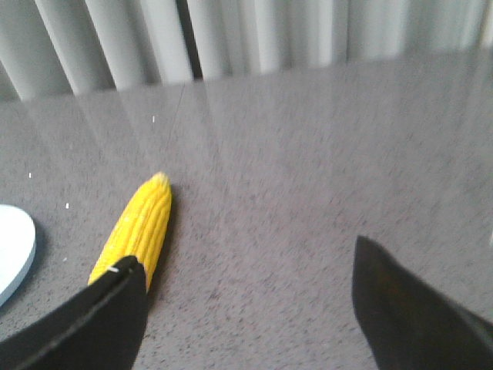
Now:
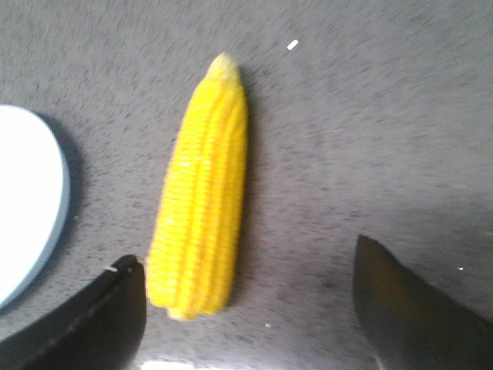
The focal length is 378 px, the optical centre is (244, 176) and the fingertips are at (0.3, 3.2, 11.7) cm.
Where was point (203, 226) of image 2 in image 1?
[133, 249]
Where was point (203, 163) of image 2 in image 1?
[138, 219]
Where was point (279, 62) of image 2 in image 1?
[197, 182]
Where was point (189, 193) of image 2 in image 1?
[127, 233]
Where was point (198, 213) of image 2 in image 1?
[131, 242]
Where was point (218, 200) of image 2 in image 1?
[145, 238]
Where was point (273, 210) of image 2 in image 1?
[182, 258]
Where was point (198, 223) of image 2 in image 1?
[130, 247]
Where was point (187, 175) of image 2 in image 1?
[127, 224]
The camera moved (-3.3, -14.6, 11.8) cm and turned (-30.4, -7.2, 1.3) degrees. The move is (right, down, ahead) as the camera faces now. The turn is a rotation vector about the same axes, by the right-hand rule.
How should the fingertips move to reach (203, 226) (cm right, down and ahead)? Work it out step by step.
Match in image 1: (133, 249)
Lens distortion: small
Corrected for the turn = (133, 249) rotated by (30.4, 7.2, -1.3) degrees = (180, 45)
Disparity in y = 45 - 226 = -181 px
Pixels from centre = 45 - 176 = -131 px
Depth = (focal length · move down - pixels from centre · move ahead) / disparity = (378 · (-14.6) - (-131) · 11.8) / (-181) = (-5518.8 - (-1545.8)) / (-181) = -3973 / (-181) = 22.0 cm
Right of the camera = (x - centre x) · depth / focal length = (203 - 244) · 22.0 / 378 = -2.4 cm
Down from the camera = (y - centre y) · depth / focal length = (226 - 176) · 22.0 / 378 = 2.9 cm
From the fingertips = (right, down, depth) - fingertips = (-2.4, 2.9, 22.0) - (0.3, 3.2, 11.7) = (-2.7, -0.3, 10.3) cm
Between the fingers? no
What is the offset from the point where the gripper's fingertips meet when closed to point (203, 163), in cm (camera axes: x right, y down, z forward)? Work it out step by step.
Match in image 1: (138, 219)
Lens distortion: small
Corrected for the turn = (138, 219) rotated by (30.4, 7.2, -1.3) degrees = (181, 12)
Disparity in y = 12 - 163 = -151 px
Pixels from centre = 12 - 176 = -164 px
Depth = (focal length · move down - pixels from centre · move ahead) / disparity = (378 · (-14.6) - (-164) · 11.8) / (-151) = (-5518.8 - (-1935.2)) / (-151) = -3583.6 / (-151) = 23.7 cm
Right of the camera = (x - centre x) · depth / focal length = (203 - 244) · 23.7 / 378 = -2.6 cm
Down from the camera = (y - centre y) · depth / focal length = (163 - 176) · 23.7 / 378 = -0.8 cm
From the fingertips = (right, down, depth) - fingertips = (-2.6, -0.8, 23.7) - (0.3, 3.2, 11.7) = (-2.9, -4.0, 12.0) cm
Between the fingers? no
